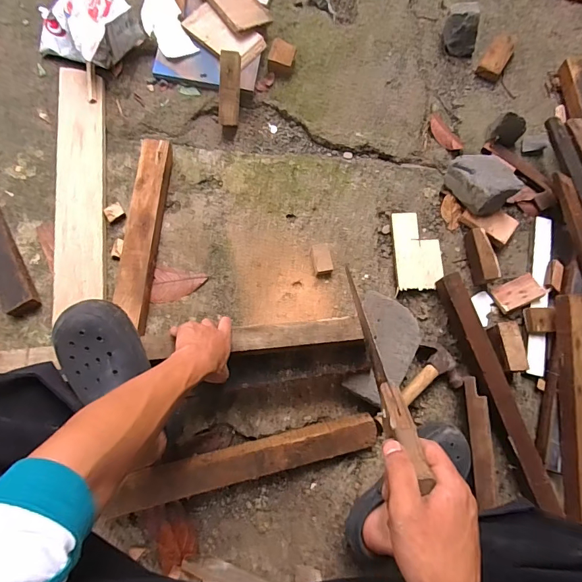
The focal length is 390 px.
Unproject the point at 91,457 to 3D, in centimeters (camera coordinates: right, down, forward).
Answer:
(-15.5, 13.0, 30.5)

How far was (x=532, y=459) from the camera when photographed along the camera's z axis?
2.369ft

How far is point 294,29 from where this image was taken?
1.023 m

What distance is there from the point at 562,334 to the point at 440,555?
64.4 centimetres

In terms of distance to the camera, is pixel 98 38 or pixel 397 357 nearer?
pixel 397 357

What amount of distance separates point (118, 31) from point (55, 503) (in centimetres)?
99.6

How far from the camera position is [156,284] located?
821 mm

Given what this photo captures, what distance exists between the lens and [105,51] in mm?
899

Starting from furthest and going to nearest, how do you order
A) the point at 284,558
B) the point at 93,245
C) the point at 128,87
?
the point at 128,87
the point at 93,245
the point at 284,558

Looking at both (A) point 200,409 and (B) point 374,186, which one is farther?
(B) point 374,186

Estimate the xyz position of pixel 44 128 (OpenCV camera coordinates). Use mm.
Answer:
(-583, -384, 923)

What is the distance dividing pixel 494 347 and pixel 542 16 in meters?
0.930

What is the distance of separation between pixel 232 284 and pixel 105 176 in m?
0.385

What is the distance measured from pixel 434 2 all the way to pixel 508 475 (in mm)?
1175

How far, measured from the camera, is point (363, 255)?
0.867 metres

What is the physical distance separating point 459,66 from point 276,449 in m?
1.025

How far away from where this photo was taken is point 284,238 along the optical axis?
0.869 m

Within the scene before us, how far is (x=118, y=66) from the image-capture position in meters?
0.946

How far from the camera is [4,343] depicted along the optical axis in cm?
78.4

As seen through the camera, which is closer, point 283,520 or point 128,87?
point 283,520

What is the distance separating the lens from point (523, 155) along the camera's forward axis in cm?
95.4

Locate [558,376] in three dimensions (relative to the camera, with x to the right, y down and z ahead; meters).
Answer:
(0.516, 0.164, 0.753)

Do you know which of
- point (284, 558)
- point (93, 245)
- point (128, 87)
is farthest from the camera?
point (128, 87)
